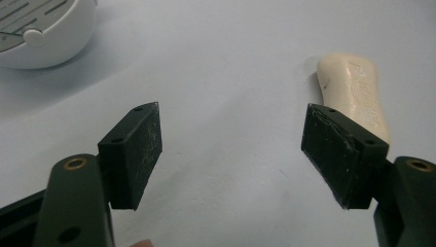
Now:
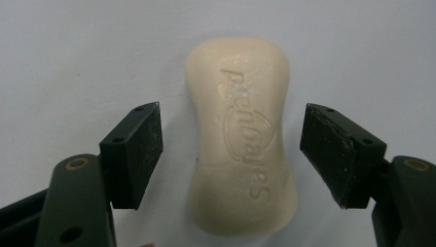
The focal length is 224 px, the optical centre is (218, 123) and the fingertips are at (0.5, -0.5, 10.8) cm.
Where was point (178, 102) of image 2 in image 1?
[303, 86]
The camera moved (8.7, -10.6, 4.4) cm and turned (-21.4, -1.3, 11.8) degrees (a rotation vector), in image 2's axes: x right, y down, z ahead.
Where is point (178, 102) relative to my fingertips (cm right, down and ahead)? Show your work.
In image 1: (303, 86)
Lens distortion: small
Corrected for the turn = (303, 86) rotated by (21.4, 1.3, -11.8) degrees = (303, -32)
Disparity in y = -32 - 102 = -134 px
Pixels from centre = -32 - 123 = -155 px
Depth = (focal length * move down - pixels from centre * move ahead) / disparity = (224 * (-10.6) - (-155) * 4.4) / (-134) = (-2374.4 - (-682)) / (-134) = -1692.4 / (-134) = 12.6 cm
Right of the camera = (x - centre x) * depth / focal length = (178 - 218) * 12.6 / 224 = -2.2 cm
Down from the camera = (y - centre y) * depth / focal length = (102 - 123) * 12.6 / 224 = -1.2 cm
From the fingertips = (right, down, depth) - fingertips = (-2.2, -1.2, 12.6) - (0.5, -0.5, 10.8) = (-2.7, -0.7, 1.8) cm
Between the fingers? no
